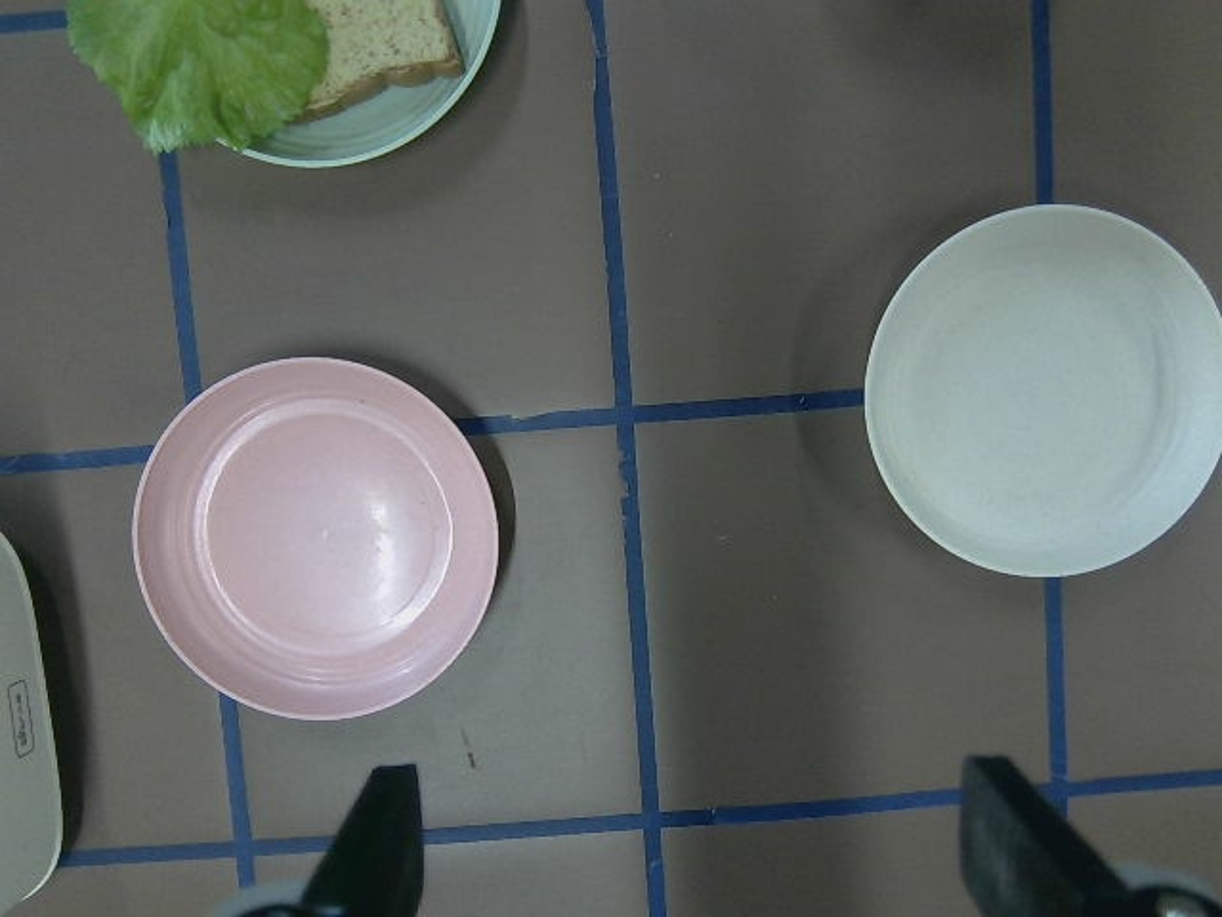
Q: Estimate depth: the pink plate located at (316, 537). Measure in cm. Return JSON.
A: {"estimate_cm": 51.6}
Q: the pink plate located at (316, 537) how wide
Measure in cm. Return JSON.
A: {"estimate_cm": 20.5}
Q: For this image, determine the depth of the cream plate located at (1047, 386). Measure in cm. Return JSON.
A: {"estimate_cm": 50.3}
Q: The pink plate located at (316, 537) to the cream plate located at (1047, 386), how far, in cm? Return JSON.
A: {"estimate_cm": 43.0}
